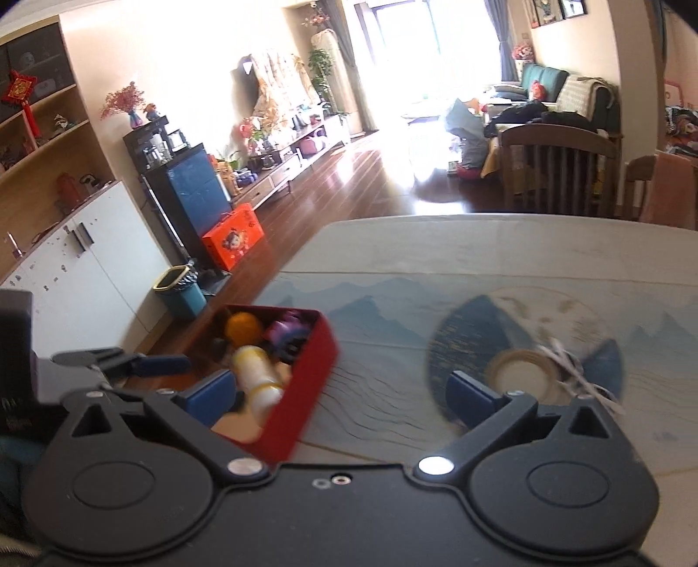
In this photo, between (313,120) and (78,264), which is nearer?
(78,264)

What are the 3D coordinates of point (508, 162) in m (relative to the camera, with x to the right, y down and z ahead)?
(0.592, -0.492, 0.992)

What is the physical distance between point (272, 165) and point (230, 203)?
2.601ft

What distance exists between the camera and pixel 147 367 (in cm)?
22.7

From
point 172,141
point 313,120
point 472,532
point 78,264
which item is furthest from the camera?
point 313,120

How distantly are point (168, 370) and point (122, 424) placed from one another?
20.5cm

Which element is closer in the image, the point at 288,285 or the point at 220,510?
the point at 220,510

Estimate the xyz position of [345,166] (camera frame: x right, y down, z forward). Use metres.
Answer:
(0.020, -1.507, 3.483)

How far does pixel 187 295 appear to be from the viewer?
1.813 metres

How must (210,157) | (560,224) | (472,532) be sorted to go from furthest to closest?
(210,157) → (560,224) → (472,532)

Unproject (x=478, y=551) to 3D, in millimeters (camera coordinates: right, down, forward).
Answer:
(21, 38, 35)

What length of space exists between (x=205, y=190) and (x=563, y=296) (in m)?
2.306

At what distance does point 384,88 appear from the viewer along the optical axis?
12.876ft

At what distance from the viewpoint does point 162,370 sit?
9.32 inches

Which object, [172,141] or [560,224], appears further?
[172,141]

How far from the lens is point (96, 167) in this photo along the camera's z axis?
1.485 meters

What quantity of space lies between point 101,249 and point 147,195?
25.23 inches

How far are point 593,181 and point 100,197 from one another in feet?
7.732

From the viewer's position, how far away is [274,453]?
0.925 ft

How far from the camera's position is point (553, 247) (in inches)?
17.06

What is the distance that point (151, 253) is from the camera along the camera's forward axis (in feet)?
5.819

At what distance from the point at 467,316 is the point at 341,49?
187.81 inches

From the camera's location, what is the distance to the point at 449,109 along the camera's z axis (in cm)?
202.5
